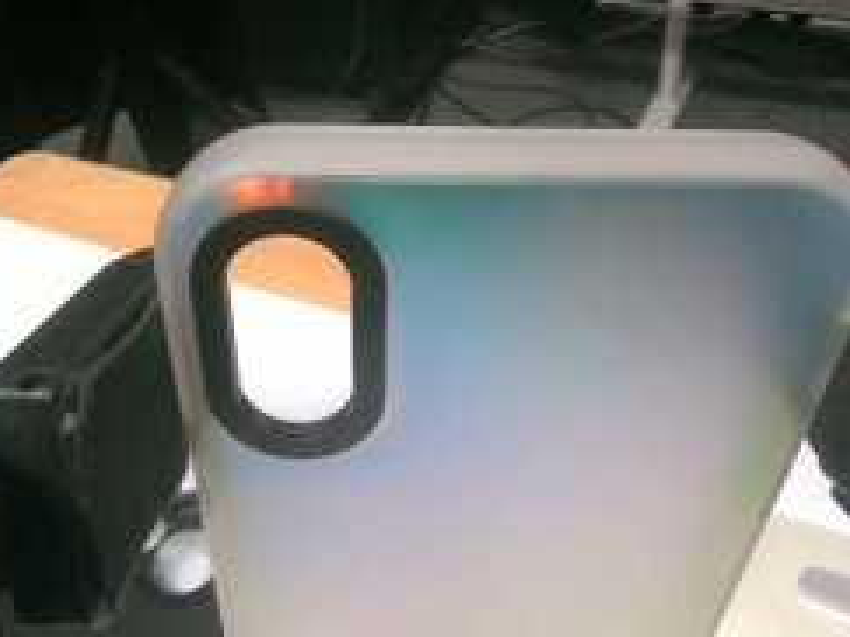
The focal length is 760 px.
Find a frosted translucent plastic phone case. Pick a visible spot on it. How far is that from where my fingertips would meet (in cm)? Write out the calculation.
Where the fingertips would meet: at (478, 287), depth ≈ 11.2 cm
Frosted translucent plastic phone case: at (536, 421), depth ≈ 7.8 cm
Forward = object depth - fingertip depth = 7.8 - 11.2 = -3.4 cm
Right of the fingertips ≈ 0.3 cm
Down from the fingertips ≈ 1.2 cm
Straight-line distance = sqrt(forward^2 + right^2 + down^2) = sqrt((-3.4)^2 + 0.3^2 + 1.2^2) = 3.6 cm
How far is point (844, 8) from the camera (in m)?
1.438
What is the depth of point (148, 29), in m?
1.515
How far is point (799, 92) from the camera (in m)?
1.721
